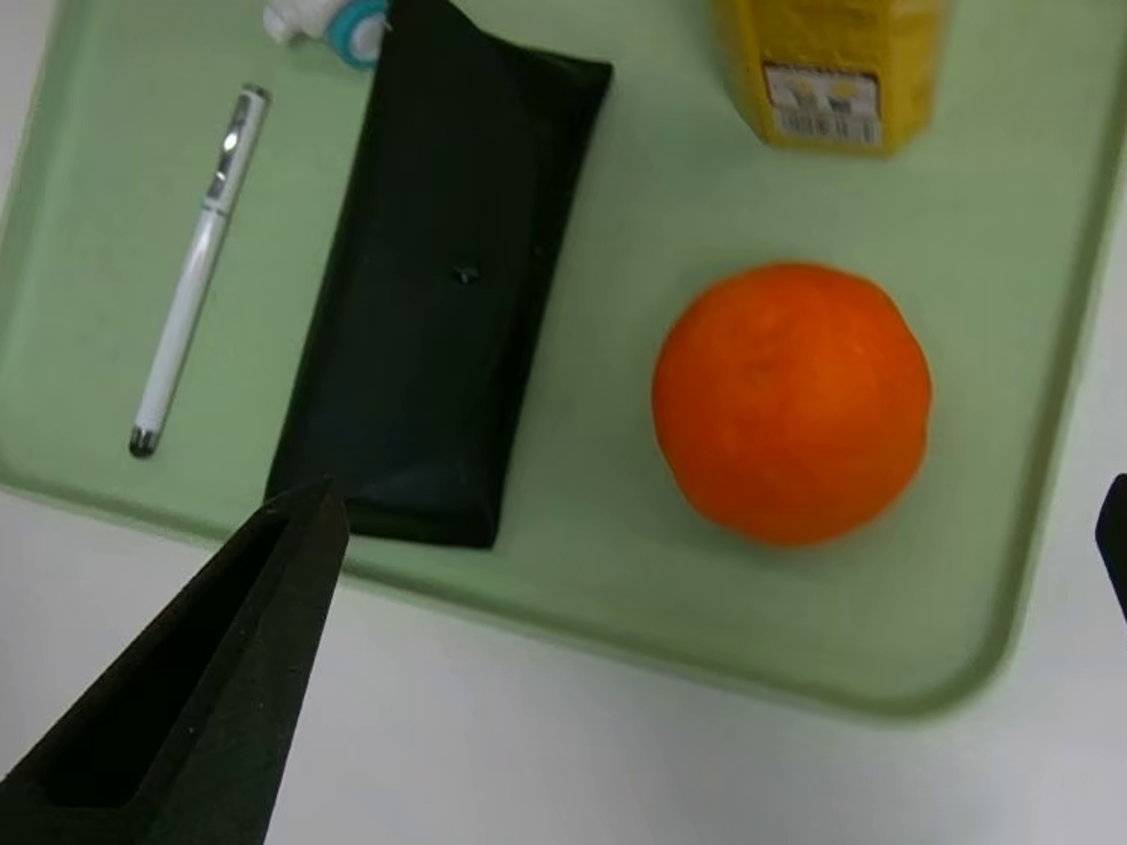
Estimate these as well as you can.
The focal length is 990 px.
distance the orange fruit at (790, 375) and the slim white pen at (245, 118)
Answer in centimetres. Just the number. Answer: 24.0
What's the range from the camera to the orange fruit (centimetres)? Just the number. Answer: 22.9
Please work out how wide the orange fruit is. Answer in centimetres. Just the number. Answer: 6.7
